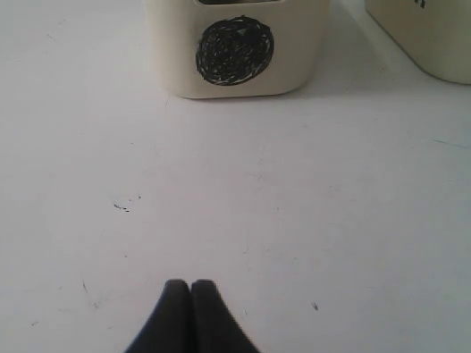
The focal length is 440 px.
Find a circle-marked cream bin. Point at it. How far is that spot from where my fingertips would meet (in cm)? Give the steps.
Where the fingertips would meet: pixel (189, 311), depth ≈ 12.0 cm
Circle-marked cream bin: pixel (239, 49), depth ≈ 38.3 cm
Ahead = object depth - fingertip depth = 38.3 - 12.0 = 26.3 cm
Right of the fingertips ≈ 4.7 cm
Down from the fingertips ≈ -15.8 cm
Straight-line distance = sqrt(ahead^2 + right^2 + down^2) = sqrt(26.3^2 + 4.7^2 + (-15.8)^2) = 31.0 cm
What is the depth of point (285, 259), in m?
0.283
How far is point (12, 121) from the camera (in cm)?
41.6
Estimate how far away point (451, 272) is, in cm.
27.2
